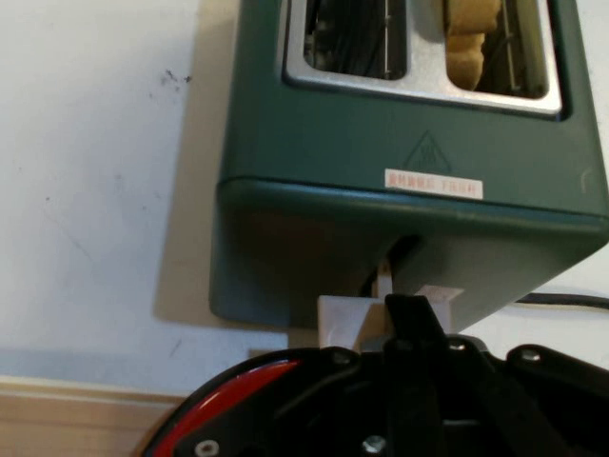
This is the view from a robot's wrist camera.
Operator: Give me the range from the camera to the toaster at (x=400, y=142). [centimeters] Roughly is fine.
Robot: 17
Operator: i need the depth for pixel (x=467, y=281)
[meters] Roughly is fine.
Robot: 0.21
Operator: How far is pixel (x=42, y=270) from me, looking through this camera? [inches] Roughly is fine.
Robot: 12
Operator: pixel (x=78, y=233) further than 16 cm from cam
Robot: Yes.
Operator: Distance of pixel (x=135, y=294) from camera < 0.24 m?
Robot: No.
